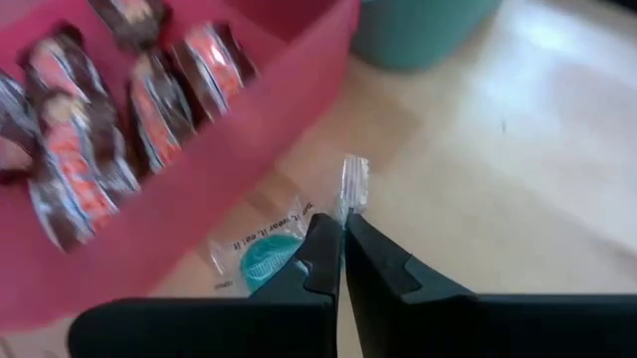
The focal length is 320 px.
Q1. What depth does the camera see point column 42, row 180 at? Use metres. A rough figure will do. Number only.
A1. 0.14

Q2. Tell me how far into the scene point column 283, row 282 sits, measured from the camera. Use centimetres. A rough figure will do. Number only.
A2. 6

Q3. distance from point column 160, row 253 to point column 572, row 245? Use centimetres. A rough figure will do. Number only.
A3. 18

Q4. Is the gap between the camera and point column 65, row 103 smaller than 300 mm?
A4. Yes.

